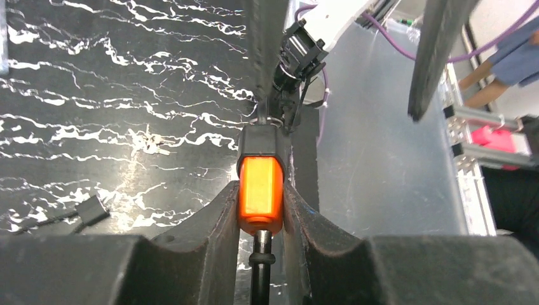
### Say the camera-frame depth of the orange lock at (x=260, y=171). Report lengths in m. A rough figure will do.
That's 0.11 metres.

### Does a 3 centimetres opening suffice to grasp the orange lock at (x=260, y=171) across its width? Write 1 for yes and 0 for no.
1

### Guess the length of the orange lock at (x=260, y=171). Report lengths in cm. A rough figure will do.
Probably 3 centimetres.

